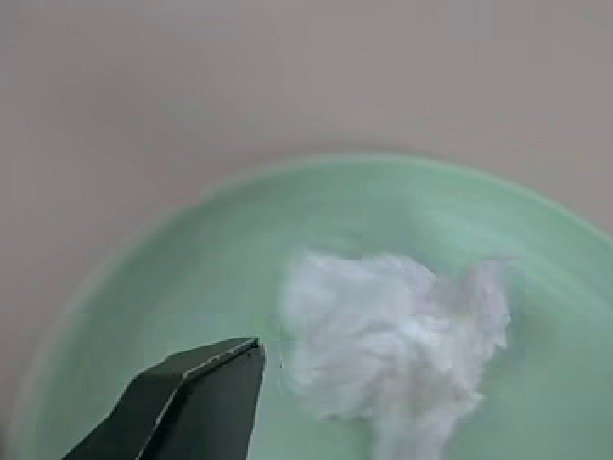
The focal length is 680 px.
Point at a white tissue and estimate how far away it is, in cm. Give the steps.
Pixel: (369, 355)
Endpoints: (292, 386), (477, 390)
Size in the image = sqrt((477 - 292)^2 + (390 - 386)^2) = 185 px
Actual size: about 5.1 cm
Depth = focal length * actual size / size in the image = 680 * 5.1 / 185 = 18.7 cm
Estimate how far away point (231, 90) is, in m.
0.23
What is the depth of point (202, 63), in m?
0.23
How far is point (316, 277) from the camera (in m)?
0.19
